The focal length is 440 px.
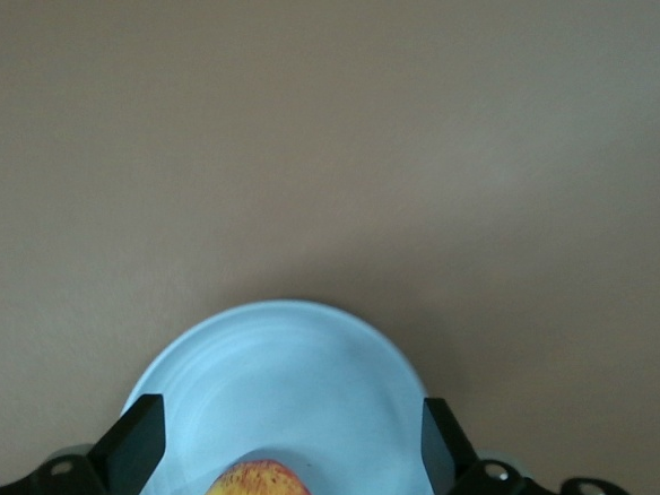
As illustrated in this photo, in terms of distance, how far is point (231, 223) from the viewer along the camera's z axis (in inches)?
11.67

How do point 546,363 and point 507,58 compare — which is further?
point 507,58

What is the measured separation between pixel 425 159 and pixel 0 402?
1.058ft

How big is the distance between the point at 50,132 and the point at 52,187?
3.7cm

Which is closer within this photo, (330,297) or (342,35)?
(330,297)

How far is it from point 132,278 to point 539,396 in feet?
0.97

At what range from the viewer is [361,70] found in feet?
1.06

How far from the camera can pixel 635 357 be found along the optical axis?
1.085 ft

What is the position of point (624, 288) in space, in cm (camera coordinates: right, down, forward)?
(22.6, 3.2, 33.6)

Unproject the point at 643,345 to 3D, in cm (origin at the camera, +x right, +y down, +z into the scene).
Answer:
(23.8, 7.4, 33.3)

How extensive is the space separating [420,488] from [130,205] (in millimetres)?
264

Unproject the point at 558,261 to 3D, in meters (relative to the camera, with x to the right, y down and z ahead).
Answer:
(0.172, 0.011, 0.330)

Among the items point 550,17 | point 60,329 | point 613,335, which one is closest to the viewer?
point 60,329

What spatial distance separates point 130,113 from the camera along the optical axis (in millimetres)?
295

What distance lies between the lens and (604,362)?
1.070 feet

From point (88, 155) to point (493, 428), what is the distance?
0.34 m

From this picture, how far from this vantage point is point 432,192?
0.32 meters

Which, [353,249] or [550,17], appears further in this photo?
[550,17]

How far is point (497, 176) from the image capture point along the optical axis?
1.086 feet

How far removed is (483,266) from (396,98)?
0.454 feet

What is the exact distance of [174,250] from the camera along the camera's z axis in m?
0.29

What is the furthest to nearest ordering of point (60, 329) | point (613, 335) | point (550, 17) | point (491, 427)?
point (550, 17) > point (613, 335) > point (491, 427) > point (60, 329)

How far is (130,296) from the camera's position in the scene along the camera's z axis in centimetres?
28.1
